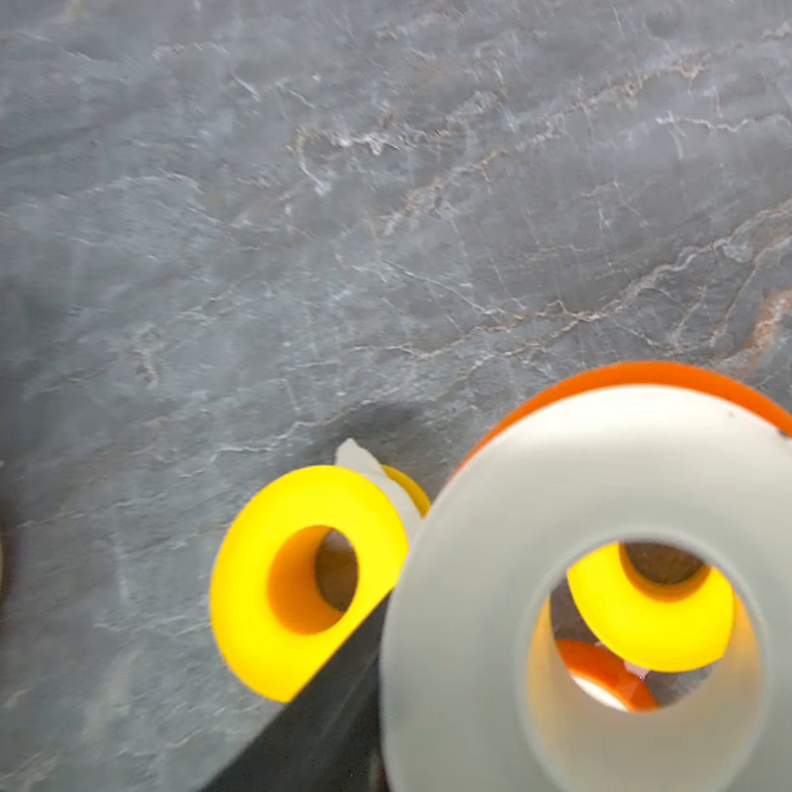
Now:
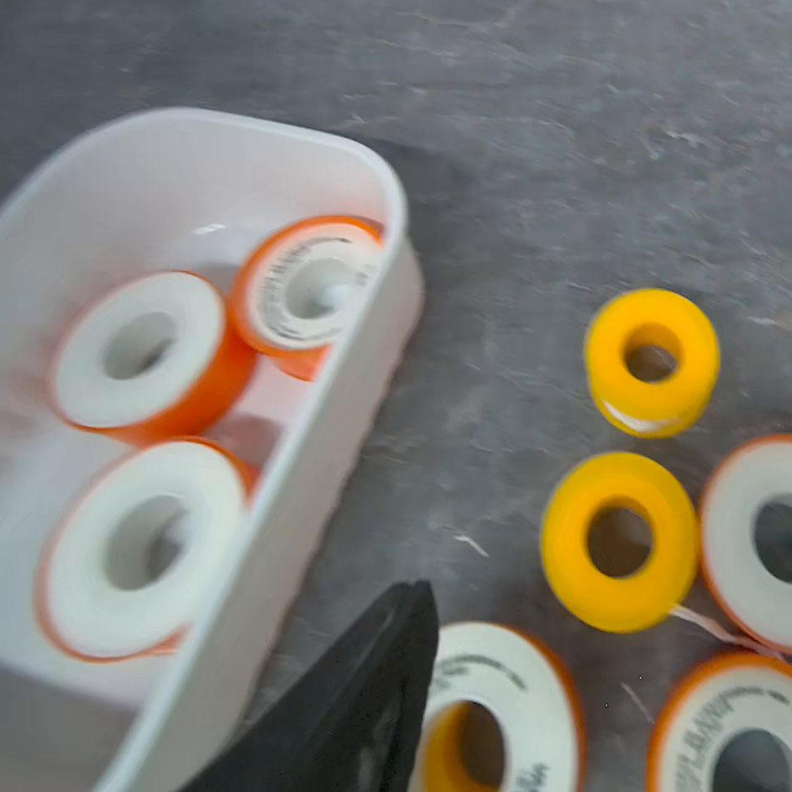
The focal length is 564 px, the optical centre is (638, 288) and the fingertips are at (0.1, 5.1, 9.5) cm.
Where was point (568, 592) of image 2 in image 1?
out of view
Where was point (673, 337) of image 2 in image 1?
[346, 537]
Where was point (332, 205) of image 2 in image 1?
out of view
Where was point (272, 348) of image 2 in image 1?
out of view
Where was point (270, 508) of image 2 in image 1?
out of view
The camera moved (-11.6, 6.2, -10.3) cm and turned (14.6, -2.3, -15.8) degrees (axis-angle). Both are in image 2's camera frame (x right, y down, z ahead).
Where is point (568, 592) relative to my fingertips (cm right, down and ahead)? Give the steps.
Same point in image 1: out of view, so can't triangulate
Depth by eye ≈ 20.2 cm
Right of the camera ≈ -2.5 cm
Down from the camera ≈ 10.1 cm
Offset = (right, down, depth) − fingertips = (-2.5, 10.1, 20.2) − (0.1, 5.1, 9.5) = (-2.6, 5.0, 10.7) cm
Would closing now pinch that exact spot? no
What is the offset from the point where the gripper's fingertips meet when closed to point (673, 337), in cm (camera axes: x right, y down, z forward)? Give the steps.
Same point in image 1: (346, 537)
Lens distortion: small
Without the rotation = (346, 537) rotated by (-14.6, 2.3, 15.8) degrees = (252, 620)
Parallax in x = 252 − 673 = -421 px
Pixels from centre = 252 − 638 = -386 px
Depth = (focal length × move right − pixels from centre × move ahead) / parallax = (564 × (-11.6) − (-386) × (-10.3)) / (-421) = (-6542.4 − 3975.8) / (-421) = -10518.2 / (-421) = 25.0 cm
Right of the camera ≈ 1.6 cm
Down from the camera ≈ 2.0 cm
Offset = (right, down, depth) − fingertips = (1.6, 2.0, 25.0) − (0.1, 5.1, 9.5) = (1.5, -3.1, 15.5) cm
Would closing now pinch that exact spot? no
